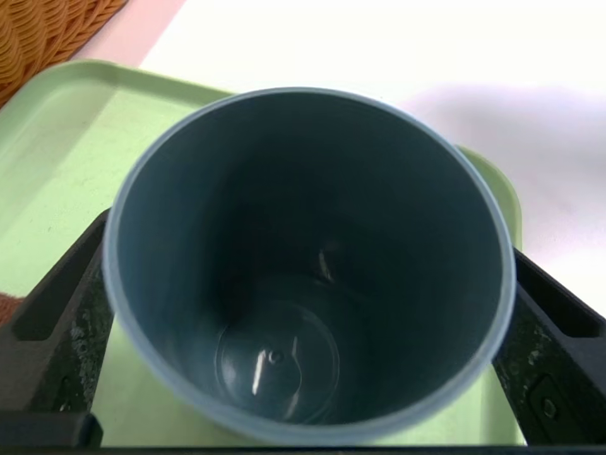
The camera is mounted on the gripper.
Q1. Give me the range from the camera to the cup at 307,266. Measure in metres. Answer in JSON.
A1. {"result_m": 0.14}

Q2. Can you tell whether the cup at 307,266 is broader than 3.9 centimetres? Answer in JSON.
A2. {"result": true}

